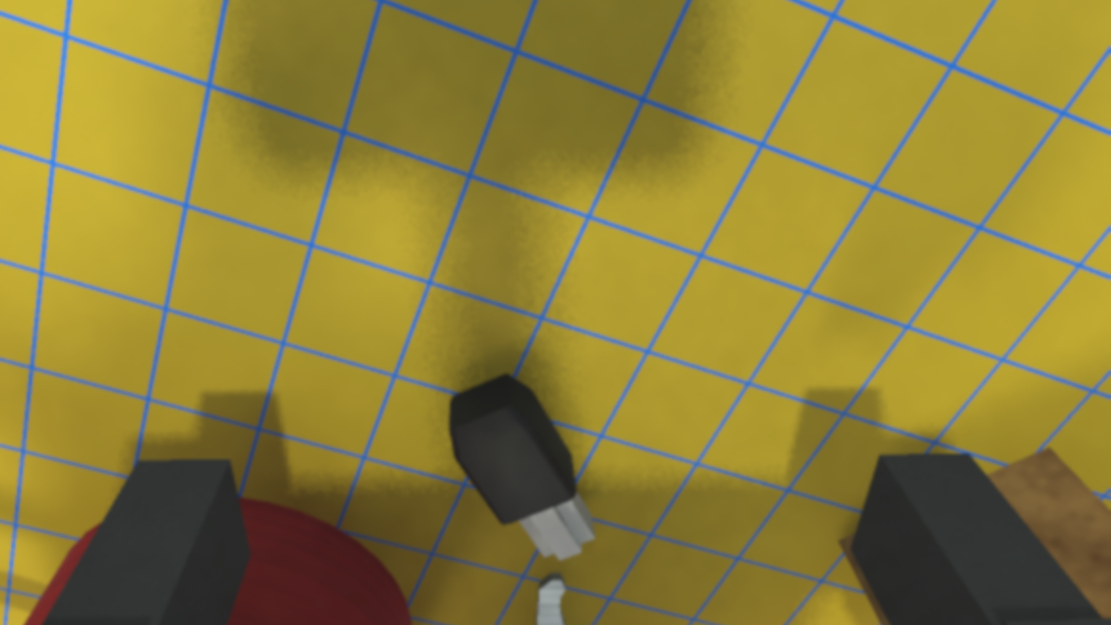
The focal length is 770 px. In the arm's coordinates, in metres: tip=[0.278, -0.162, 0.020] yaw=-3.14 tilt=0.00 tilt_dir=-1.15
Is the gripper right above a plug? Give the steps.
Plug: pixel (519, 463)
Where the gripper would land: (541, 381)
Offset right in the image ≈ -0.005 m
Offset up in the image ≈ -0.009 m
Image right, in the arm's axes = (cos(yaw), sin(yaw)) = (cos(-3.14), sin(-3.14)) = (-1.000, -0.002)
Image up, in the arm's axes = (-sin(yaw), cos(yaw)) = (0.002, -1.000)
Move = offset right * image right + offset up * image up = -0.005 * (-1.000, -0.002) + (-0.009) * (0.002, -1.000) = (0.005, 0.009) m
Target = tip + move = (0.278, -0.162) + (0.005, 0.009) = (0.283, -0.153) m
Distance to move = sqrt(0.005^2 + 0.009^2) = 0.010 m
Lined up (within 0.02 m)? 0.010 < 0.02, so yes
